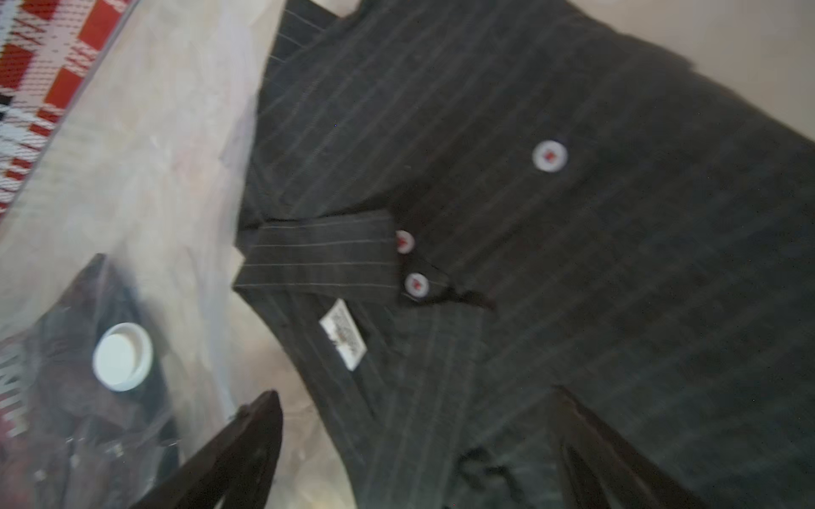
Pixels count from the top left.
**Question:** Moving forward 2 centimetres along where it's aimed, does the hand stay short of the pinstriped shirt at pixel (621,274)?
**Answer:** yes

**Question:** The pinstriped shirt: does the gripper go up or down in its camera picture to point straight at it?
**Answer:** In the wrist camera frame, the gripper points at the pinstriped shirt by going up.

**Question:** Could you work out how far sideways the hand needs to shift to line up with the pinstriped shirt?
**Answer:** To be in line with the pinstriped shirt, the fingertips should slide 9.0 centimetres right.

